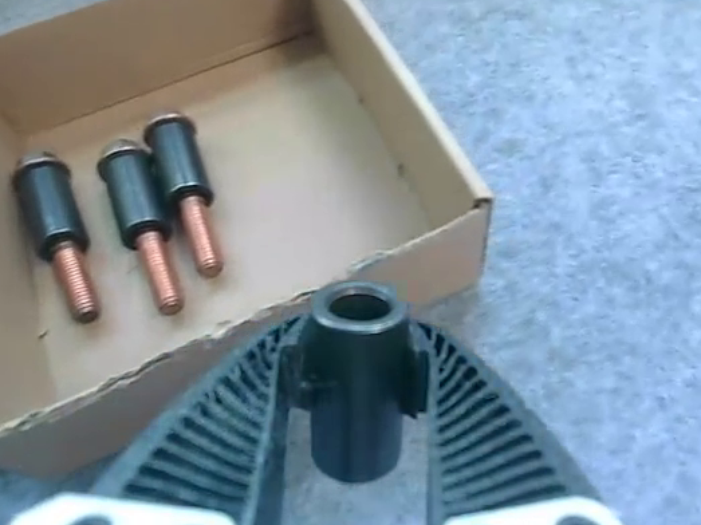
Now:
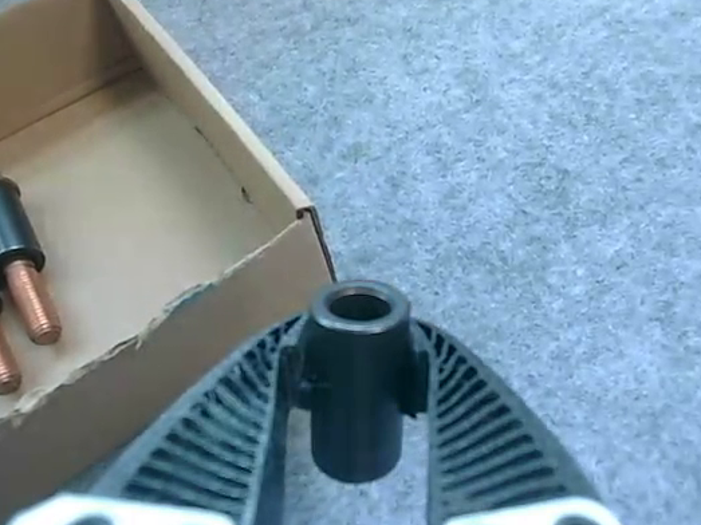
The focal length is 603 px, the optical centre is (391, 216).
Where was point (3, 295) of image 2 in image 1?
[174, 223]
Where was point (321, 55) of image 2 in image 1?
[486, 45]
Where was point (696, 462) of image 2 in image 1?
out of view
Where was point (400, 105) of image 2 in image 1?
[559, 107]
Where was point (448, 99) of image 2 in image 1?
[610, 109]
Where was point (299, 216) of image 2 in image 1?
[476, 205]
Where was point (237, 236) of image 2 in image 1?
[389, 208]
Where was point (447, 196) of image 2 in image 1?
[597, 206]
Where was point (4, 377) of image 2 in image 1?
[171, 300]
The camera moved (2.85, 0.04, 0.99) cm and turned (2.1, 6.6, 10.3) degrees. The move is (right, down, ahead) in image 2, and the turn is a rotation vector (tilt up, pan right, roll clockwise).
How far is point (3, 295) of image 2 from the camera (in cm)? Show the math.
Match in image 1: (174, 223)
Lens distortion: small
Without the rotation = (174, 223) rotated by (-2.1, -6.6, -10.3) degrees = (99, 293)
Disparity in x = 99 - 3 = 96 px
Pixels from centre = 99 - 391 = -292 px
Depth = (focal length * move right - pixels from centre * move ahead) / disparity = (603 * 2.85 - (-292) * 0.99) / 96 = (1718.55 - (-289.08)) / 96 = 2007.63 / 96 = 20.9 cm
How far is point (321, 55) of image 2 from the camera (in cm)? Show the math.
Match in image 1: (486, 45)
Lens distortion: small
Without the rotation = (486, 45) rotated by (-2.1, -6.6, -10.3) degrees = (386, 62)
Disparity in x = 386 - 321 = 65 px
Pixels from centre = 386 - 391 = -5 px
Depth = (focal length * move right - pixels from centre * move ahead) / disparity = (603 * 2.85 - (-5) * 0.99) / 65 = (1718.55 - (-4.95)) / 65 = 1723.5 / 65 = 26.5 cm
